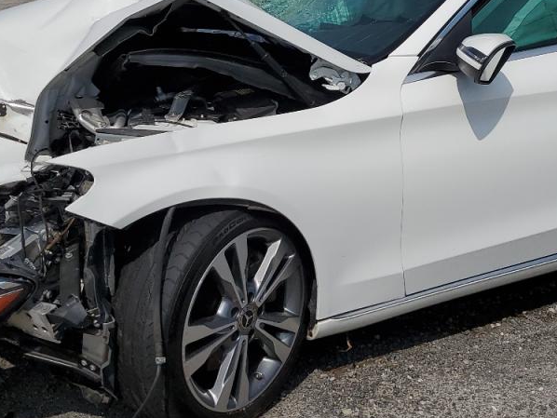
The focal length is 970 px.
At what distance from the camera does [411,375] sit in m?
3.87

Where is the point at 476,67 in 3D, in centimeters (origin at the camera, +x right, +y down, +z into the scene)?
(73, -52, 350)

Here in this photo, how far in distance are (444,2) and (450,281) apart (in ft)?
3.66

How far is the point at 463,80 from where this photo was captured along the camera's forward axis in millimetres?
3674

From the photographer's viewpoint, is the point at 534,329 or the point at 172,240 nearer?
the point at 172,240

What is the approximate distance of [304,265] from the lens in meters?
3.52

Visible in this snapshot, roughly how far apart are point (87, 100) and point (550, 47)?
6.25 feet

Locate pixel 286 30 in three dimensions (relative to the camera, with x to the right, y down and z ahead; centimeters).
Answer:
(3, -66, 353)

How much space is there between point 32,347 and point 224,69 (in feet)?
3.91

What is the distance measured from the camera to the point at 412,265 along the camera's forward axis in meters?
3.70

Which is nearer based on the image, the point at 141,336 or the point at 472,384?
the point at 141,336

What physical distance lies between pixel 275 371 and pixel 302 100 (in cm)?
99

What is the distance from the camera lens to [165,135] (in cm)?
324

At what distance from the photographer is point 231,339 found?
11.1 feet

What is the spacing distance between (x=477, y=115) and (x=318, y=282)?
0.90 m

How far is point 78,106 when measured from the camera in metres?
3.79

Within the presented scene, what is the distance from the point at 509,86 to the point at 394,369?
1.23m

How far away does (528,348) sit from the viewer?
160 inches

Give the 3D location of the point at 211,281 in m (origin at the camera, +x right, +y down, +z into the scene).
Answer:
(-0.22, 0.24, 3.33)

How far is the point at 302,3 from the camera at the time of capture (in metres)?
4.48

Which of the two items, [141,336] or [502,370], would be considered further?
[502,370]
